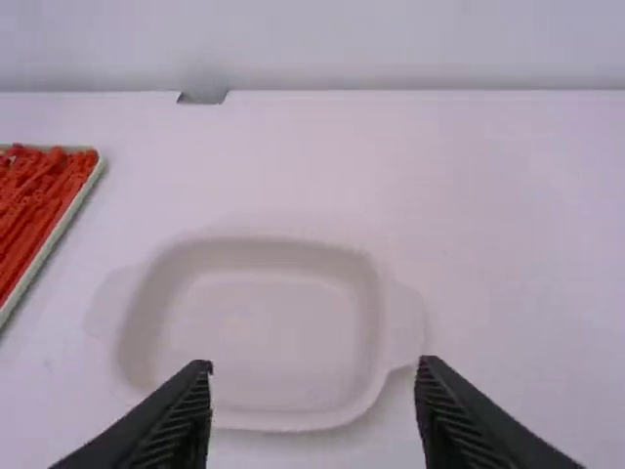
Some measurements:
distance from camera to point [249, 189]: 400 millimetres
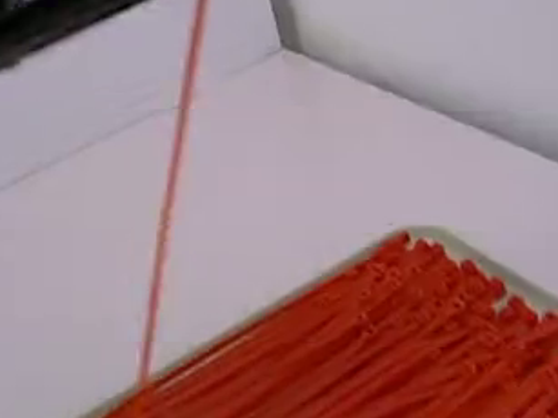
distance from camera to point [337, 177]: 662 millimetres
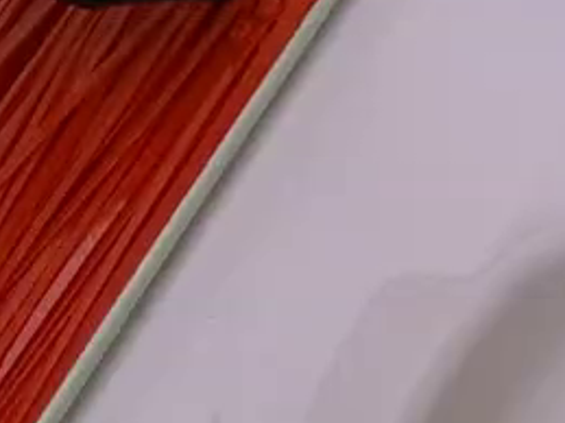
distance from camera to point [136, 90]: 352 millimetres
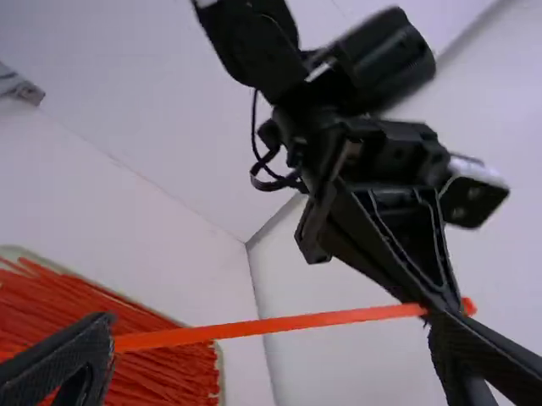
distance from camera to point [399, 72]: 232 millimetres
